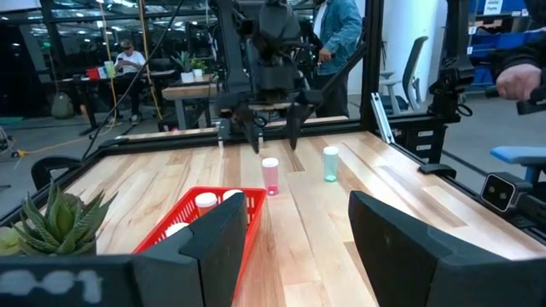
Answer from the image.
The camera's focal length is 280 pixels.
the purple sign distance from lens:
No purple sign visible
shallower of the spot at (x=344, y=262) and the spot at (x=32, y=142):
The spot at (x=344, y=262)
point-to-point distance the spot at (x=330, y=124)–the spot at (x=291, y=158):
254 millimeters
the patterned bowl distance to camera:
Not in this picture
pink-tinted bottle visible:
1
